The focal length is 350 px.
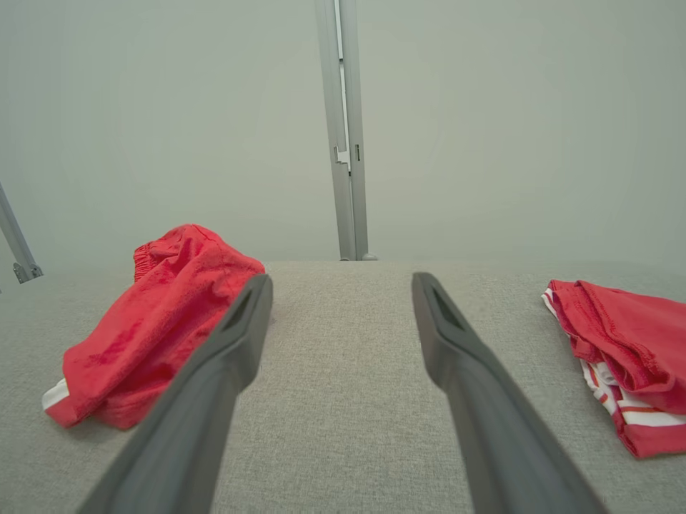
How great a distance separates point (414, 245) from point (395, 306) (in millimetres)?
467

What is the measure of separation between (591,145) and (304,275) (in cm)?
62.7

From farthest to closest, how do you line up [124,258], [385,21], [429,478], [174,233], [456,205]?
[124,258] > [456,205] > [385,21] > [174,233] > [429,478]

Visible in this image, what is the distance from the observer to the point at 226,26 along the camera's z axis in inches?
27.98

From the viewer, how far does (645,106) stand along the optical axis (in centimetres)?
65.6

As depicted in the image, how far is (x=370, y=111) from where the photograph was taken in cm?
74.3

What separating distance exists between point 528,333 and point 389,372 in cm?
14.6

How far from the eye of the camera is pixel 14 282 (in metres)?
1.03

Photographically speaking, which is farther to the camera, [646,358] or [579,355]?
[579,355]

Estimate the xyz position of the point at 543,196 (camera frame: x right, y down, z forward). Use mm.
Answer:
(420, -127, 753)

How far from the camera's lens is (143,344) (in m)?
0.28

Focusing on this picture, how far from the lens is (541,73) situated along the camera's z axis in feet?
2.19

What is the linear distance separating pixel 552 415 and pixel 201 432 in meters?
0.28

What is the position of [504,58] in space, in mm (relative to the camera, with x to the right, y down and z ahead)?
(304, -375, 668)

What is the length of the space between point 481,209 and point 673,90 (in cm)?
39.2

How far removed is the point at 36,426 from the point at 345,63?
0.74m

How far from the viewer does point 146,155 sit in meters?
0.85

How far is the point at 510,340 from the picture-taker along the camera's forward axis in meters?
0.34

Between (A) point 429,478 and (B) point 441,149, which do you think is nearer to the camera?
(A) point 429,478

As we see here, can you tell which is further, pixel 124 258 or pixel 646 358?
pixel 124 258

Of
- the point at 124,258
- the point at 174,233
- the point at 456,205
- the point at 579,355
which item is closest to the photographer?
the point at 579,355

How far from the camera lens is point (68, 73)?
2.629 feet

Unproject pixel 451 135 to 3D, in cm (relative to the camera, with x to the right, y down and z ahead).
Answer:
(22.4, -25.1, 73.7)
